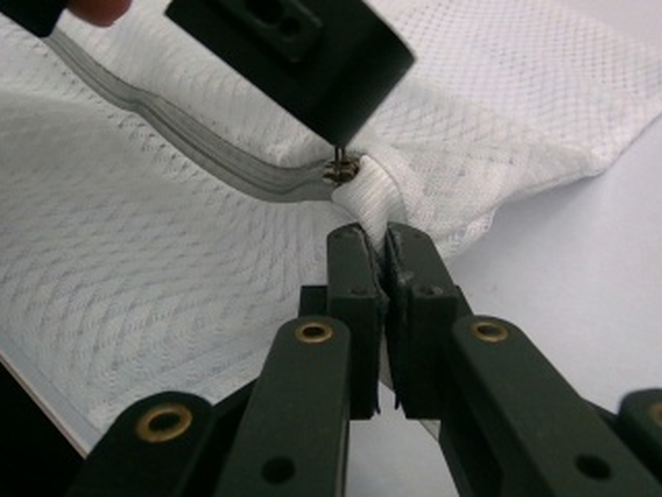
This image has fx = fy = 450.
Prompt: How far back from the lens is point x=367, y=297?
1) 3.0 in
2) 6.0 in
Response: 1) 3.0 in

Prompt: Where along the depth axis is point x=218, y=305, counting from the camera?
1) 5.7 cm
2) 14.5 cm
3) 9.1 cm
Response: 2) 14.5 cm

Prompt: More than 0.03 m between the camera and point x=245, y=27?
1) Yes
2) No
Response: 1) Yes

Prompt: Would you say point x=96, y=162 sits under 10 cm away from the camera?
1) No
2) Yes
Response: 1) No

